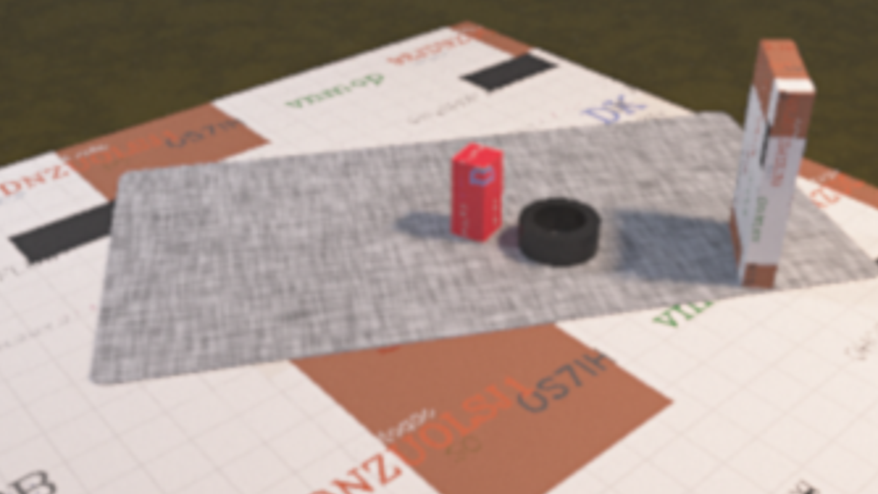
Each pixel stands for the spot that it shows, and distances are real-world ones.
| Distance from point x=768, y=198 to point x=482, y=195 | 16 centimetres |
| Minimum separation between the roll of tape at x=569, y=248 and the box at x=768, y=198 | 8 centimetres |
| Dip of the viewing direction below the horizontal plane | 33° |
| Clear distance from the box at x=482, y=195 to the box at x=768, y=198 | 14 centimetres |
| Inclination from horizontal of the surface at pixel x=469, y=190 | 90° |
